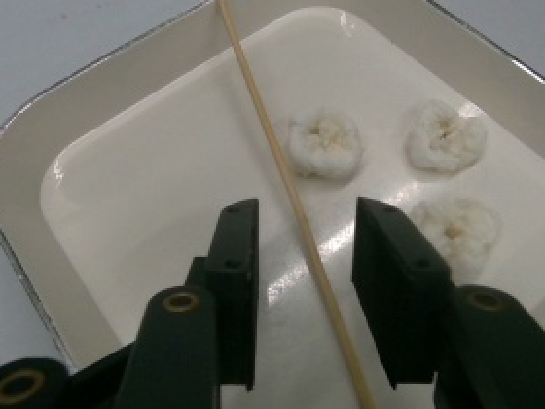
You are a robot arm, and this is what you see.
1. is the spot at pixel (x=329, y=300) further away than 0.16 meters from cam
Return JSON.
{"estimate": false}
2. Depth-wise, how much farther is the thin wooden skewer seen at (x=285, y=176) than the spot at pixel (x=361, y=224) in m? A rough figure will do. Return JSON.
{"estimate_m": 0.04}
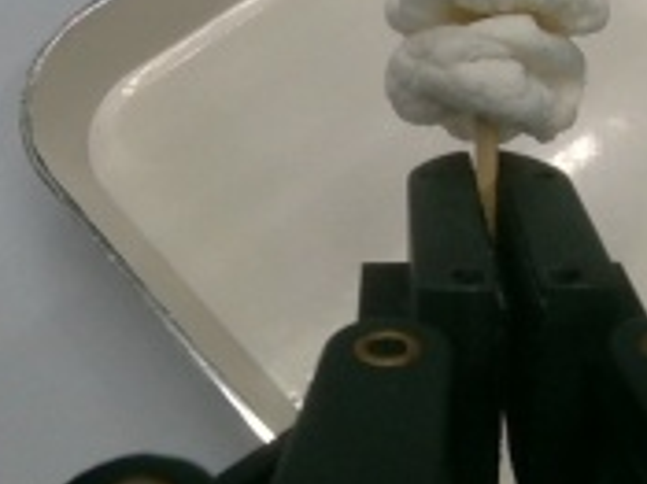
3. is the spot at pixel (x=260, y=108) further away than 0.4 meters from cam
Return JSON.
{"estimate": false}
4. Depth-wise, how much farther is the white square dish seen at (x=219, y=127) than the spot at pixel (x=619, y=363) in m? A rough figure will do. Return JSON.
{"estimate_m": 0.11}
